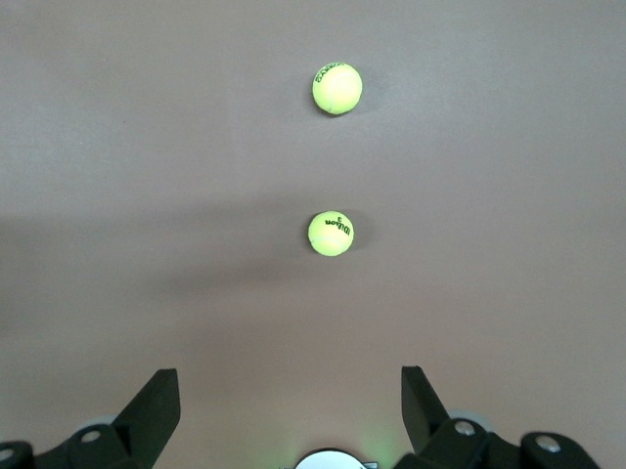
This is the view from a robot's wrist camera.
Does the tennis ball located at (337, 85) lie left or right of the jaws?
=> right
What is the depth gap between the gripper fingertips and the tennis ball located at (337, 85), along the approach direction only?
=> 362 millimetres
